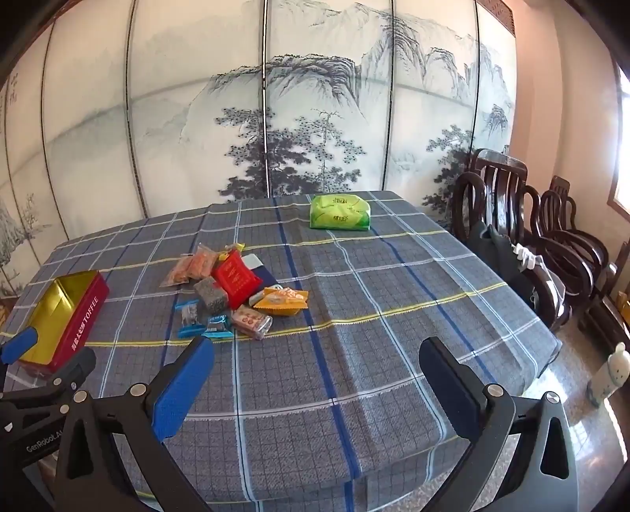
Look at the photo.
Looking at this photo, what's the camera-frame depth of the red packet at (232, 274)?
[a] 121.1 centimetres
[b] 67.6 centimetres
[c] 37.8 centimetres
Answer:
c
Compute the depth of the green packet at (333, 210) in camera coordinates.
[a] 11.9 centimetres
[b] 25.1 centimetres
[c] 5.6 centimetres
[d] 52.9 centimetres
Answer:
d
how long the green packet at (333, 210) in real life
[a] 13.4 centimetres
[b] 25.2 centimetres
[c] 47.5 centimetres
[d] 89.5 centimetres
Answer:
a
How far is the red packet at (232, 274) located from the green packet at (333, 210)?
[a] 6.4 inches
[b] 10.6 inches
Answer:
b
